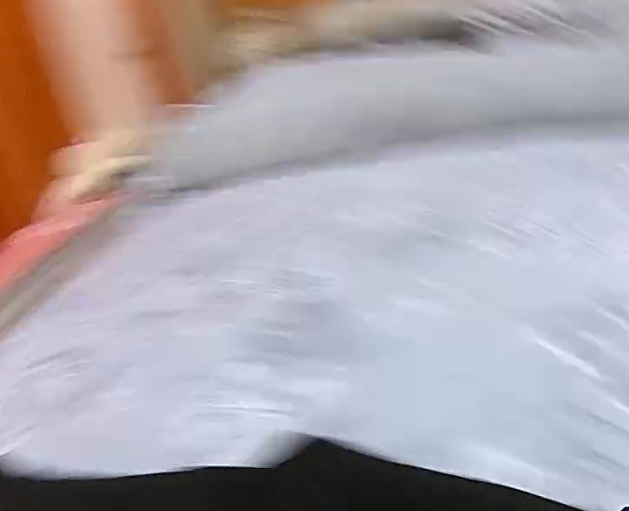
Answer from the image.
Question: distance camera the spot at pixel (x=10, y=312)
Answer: 163.0 cm

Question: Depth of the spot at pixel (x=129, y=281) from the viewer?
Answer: 80.2 cm

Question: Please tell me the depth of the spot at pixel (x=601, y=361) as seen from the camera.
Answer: 28.3 cm

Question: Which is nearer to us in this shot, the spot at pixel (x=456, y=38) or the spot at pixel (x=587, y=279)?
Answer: the spot at pixel (x=587, y=279)

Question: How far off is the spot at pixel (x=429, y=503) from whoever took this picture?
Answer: 23.6 cm

